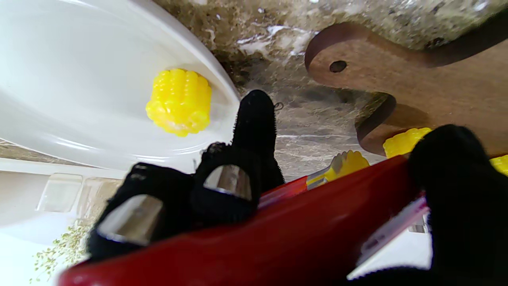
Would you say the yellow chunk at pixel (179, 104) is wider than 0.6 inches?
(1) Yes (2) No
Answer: 1
